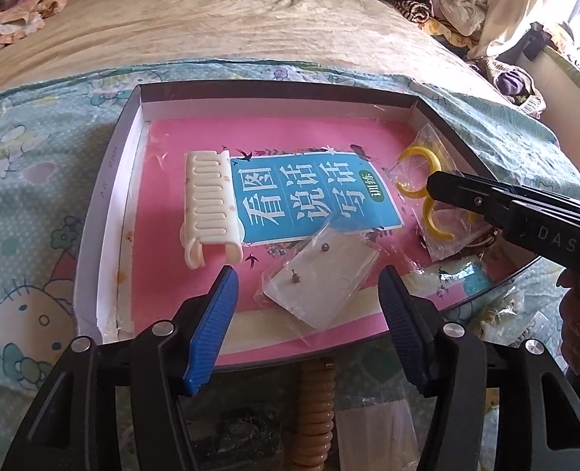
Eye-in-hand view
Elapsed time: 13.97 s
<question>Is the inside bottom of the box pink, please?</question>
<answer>Yes, it is.</answer>
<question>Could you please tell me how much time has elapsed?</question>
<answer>The elapsed time is 13.97 s.</answer>
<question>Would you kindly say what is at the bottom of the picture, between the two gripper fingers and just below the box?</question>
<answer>It is a brown, ridged, stick-like object.</answer>
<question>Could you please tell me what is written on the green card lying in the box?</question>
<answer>The card is actually blue.</answer>
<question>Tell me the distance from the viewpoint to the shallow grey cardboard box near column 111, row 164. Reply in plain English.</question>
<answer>Its depth is about 15.8 cm.</answer>
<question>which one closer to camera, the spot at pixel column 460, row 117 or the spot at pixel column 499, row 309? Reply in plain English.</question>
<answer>Should be the spot at pixel column 499, row 309.</answer>
